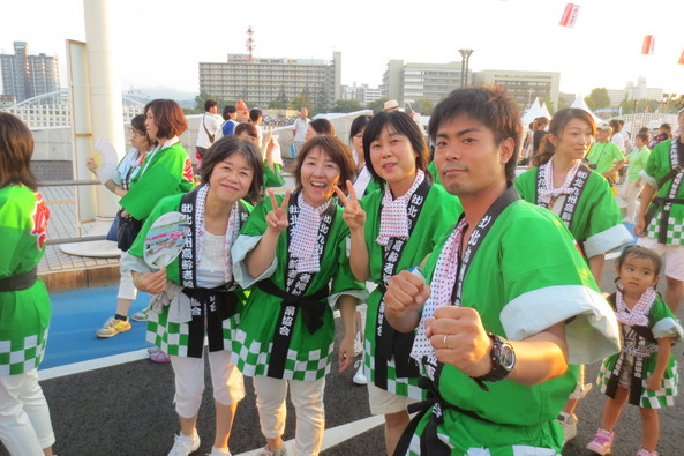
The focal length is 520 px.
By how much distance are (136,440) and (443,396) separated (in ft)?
7.73

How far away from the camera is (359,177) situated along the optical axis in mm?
4093

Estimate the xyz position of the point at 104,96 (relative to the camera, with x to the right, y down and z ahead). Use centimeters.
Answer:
(-315, -174, 690)

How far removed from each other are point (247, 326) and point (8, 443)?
3.92ft

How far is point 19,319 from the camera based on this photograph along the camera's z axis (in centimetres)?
249

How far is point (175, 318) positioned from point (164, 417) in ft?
3.34

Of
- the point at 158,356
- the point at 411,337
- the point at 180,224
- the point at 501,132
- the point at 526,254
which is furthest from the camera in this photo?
the point at 158,356

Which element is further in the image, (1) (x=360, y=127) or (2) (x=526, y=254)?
(1) (x=360, y=127)

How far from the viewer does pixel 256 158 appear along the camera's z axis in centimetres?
278

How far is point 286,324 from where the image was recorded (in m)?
2.60

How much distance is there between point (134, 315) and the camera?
4918 millimetres

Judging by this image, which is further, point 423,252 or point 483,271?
point 423,252

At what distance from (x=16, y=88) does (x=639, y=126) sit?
56623mm

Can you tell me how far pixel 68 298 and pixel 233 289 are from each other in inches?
144

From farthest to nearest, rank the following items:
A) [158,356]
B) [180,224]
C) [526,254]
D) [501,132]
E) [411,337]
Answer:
[158,356]
[180,224]
[411,337]
[501,132]
[526,254]

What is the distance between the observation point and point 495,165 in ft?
4.86

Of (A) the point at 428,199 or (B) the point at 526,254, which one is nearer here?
(B) the point at 526,254

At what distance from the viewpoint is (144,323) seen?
4882 millimetres

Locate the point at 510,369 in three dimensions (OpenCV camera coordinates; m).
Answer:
(0.35, 0.30, 1.09)

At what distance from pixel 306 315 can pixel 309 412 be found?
0.51 meters

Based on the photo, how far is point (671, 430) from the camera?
10.9 ft

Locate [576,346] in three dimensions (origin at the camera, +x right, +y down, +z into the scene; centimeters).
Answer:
(59, 30, 130)

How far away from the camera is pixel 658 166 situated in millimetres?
4981
